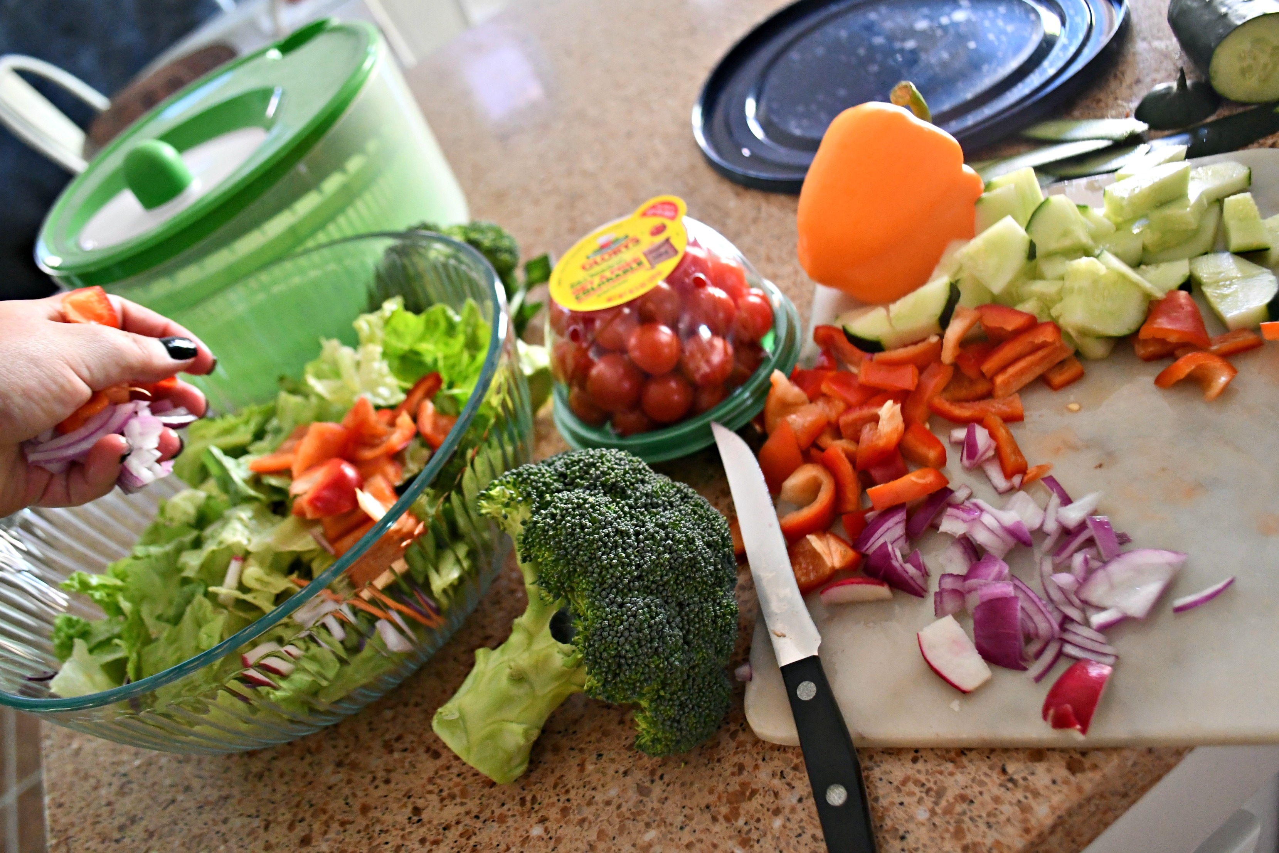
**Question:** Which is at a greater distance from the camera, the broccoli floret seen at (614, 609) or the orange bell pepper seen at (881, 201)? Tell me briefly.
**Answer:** The orange bell pepper is farther.

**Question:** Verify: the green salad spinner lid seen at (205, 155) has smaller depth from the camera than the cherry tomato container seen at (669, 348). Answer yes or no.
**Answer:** no

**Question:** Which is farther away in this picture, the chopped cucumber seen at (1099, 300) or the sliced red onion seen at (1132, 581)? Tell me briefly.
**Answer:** The chopped cucumber is farther.

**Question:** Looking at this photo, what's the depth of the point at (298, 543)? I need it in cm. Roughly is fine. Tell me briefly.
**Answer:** That's 46 cm.

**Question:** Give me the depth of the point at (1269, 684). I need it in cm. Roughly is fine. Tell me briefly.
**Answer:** That's 34 cm.

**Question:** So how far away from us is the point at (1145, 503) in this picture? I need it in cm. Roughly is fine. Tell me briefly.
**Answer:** I'd estimate 39 cm.

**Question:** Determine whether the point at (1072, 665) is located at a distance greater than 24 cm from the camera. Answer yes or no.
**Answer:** yes

